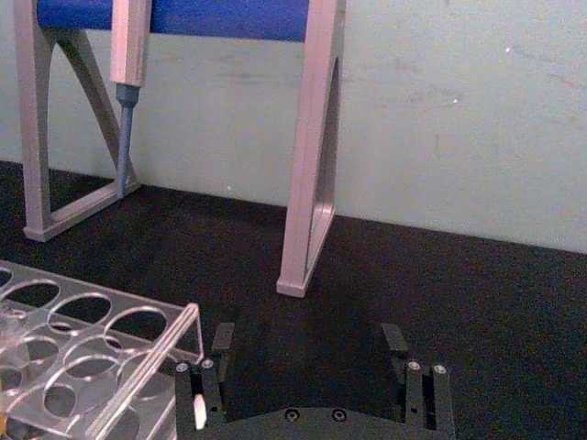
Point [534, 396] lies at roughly 24.4 centimetres from the camera.
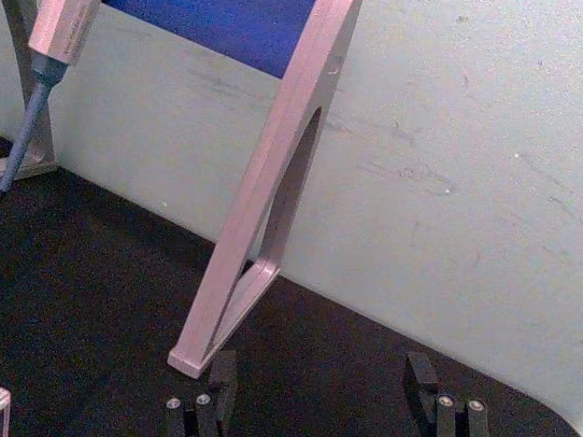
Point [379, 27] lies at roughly 35.4 centimetres from the camera.
